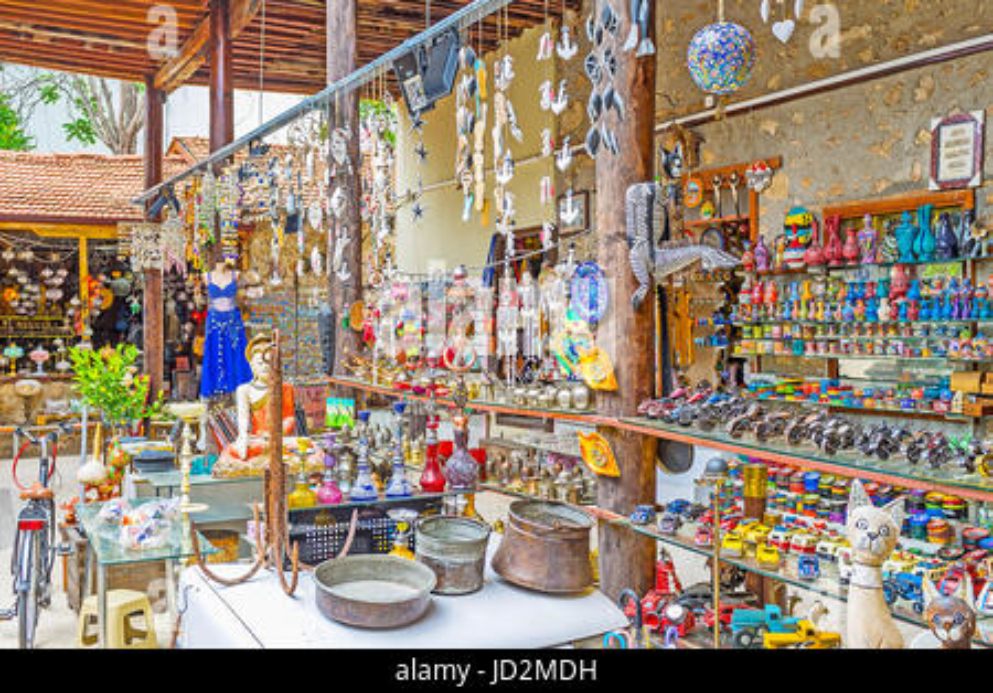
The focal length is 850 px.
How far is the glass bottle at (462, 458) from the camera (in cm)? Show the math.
Endpoints: (461, 416), (461, 490)
Actual span ≈ 34.4 cm
Apparent span = 490 − 416 = 74 px
Depth = focal length × actual span / apparent span = 850 × 34.4 / 74 = 395.1 cm
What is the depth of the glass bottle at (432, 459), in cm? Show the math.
Endpoints: (432, 417), (432, 492)
Actual span ≈ 34.7 cm
Apparent span = 492 − 417 = 75 px
Depth = focal length × actual span / apparent span = 850 × 34.7 / 75 = 393.3 cm
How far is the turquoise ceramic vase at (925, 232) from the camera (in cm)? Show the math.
Endpoints: (924, 205), (924, 261)
Actual span ≈ 37.4 cm
Apparent span = 261 − 205 = 56 px
Depth = focal length × actual span / apparent span = 850 × 37.4 / 56 = 567.7 cm
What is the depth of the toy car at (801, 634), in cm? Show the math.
Endpoints: (762, 635), (840, 635)
Actual span ≈ 24.2 cm
Apparent span = 840 − 762 = 78 px
Depth = focal length × actual span / apparent span = 850 × 24.2 / 78 = 263.7 cm
